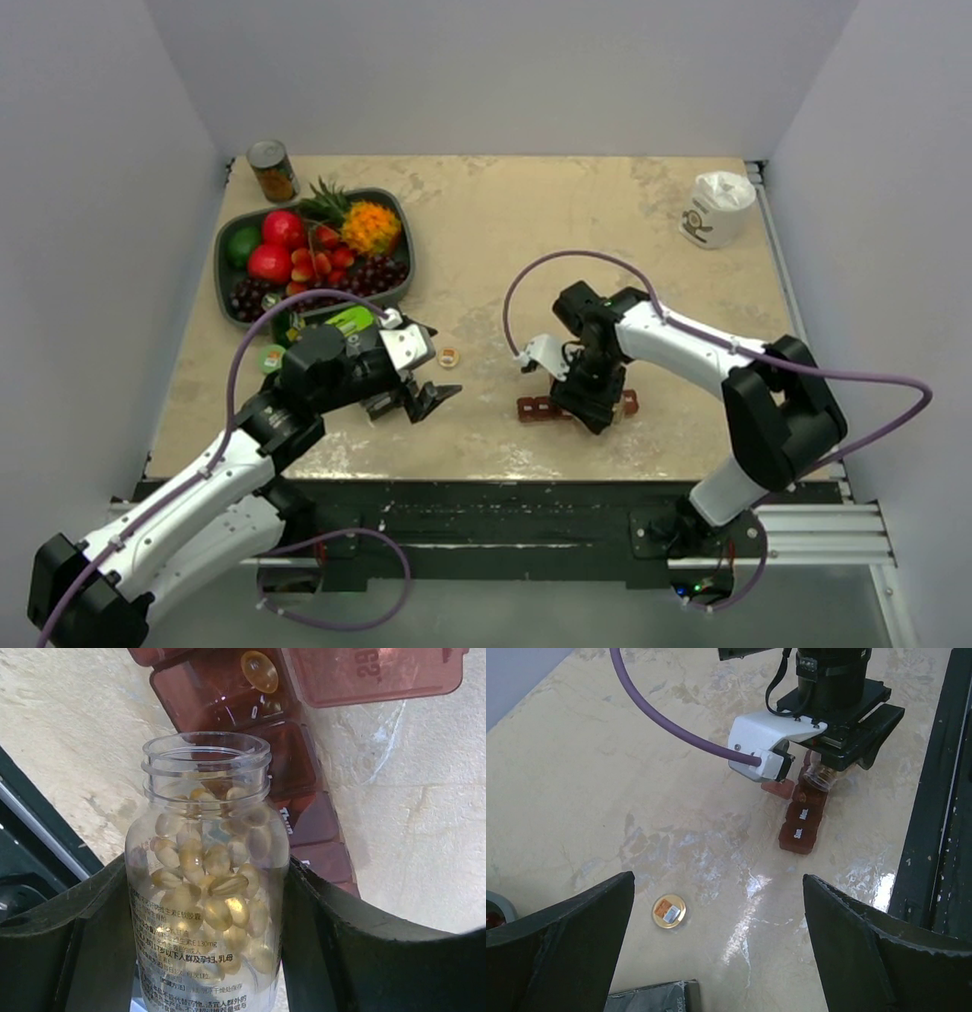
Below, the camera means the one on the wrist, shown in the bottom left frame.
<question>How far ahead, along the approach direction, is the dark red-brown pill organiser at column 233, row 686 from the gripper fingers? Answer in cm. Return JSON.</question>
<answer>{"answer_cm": 1.2}</answer>
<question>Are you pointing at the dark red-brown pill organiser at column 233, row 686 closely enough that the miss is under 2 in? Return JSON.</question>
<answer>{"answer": false}</answer>
